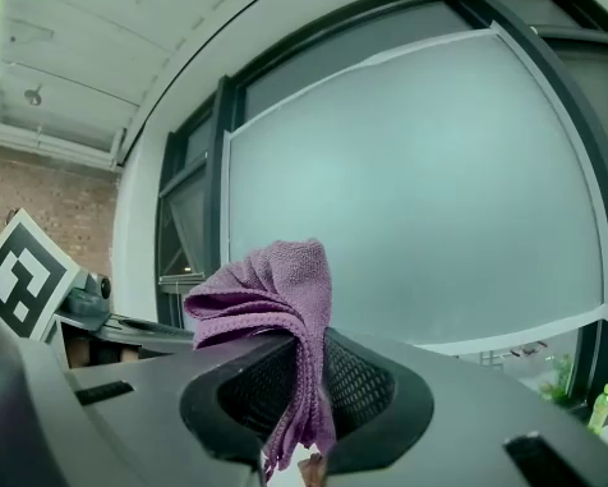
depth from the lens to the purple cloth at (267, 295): 100 mm.
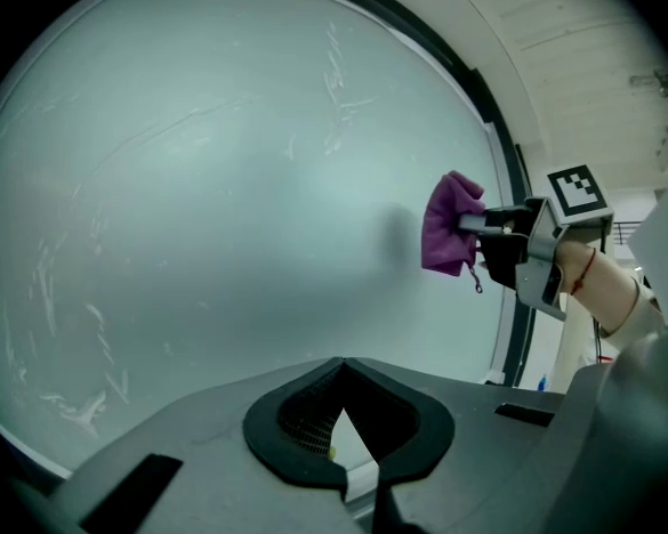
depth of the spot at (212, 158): 132 mm.
